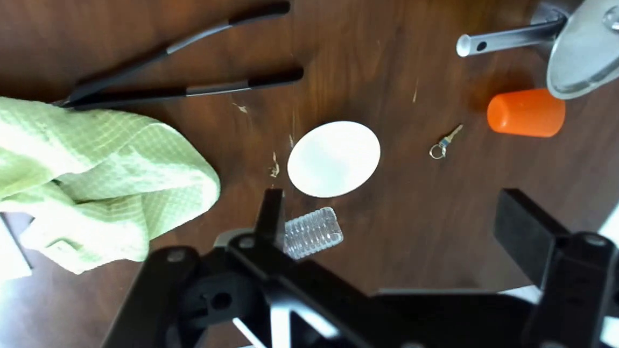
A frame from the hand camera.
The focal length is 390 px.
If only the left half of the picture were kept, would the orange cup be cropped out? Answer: yes
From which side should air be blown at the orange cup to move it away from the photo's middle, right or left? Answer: left
